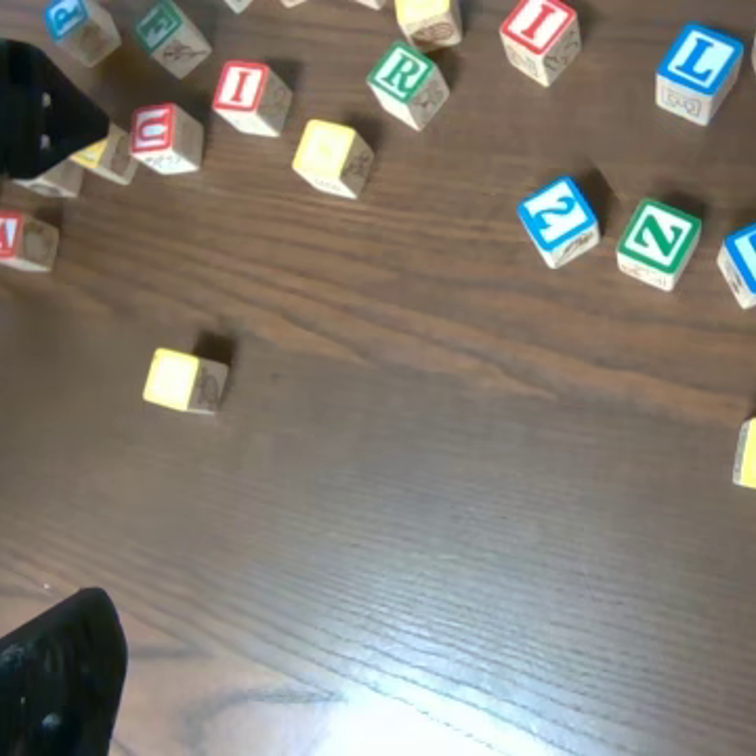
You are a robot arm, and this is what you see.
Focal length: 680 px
Where do I need to move, side to side and up and down, to be pointing at the blue-faced cube @ (698, 70)? Answer: 12.0 cm to the right and 6.9 cm up.
How far do the fingertips need to slide left or right to match up with the yellow block @ (171, 376)? Answer: Estimate: 15.5 cm to the left.
Ignoring left-right and up-down, how far ahead of the fingers along the gripper's axis is the blue-faced cube @ (698, 70)? Answer: 28.3 cm forward.
Going 40 cm along the direction the fingers point: short of the yellow block @ (171, 376) still? Answer: No
